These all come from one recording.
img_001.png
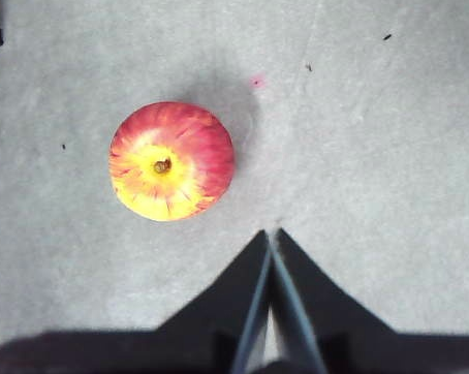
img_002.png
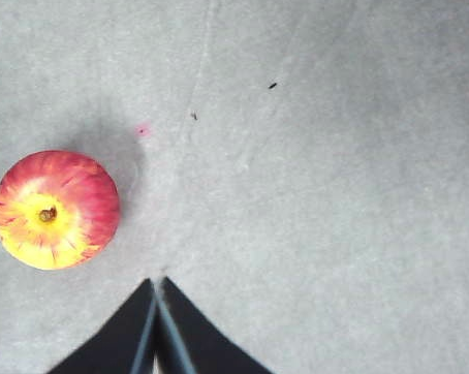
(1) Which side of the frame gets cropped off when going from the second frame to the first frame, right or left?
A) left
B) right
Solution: B) right
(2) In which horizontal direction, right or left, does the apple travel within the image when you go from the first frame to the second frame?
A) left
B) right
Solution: A) left
